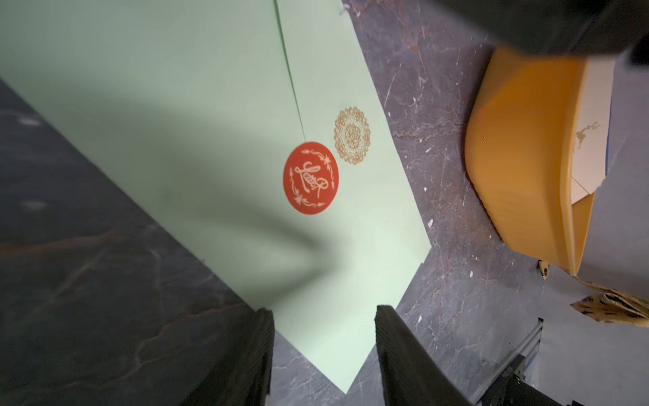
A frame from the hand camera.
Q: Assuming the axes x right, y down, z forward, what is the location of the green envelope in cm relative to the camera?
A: (-4.8, -3.1, 6.8)
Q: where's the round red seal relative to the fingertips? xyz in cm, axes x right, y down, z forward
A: (-0.5, -6.2, 0.8)
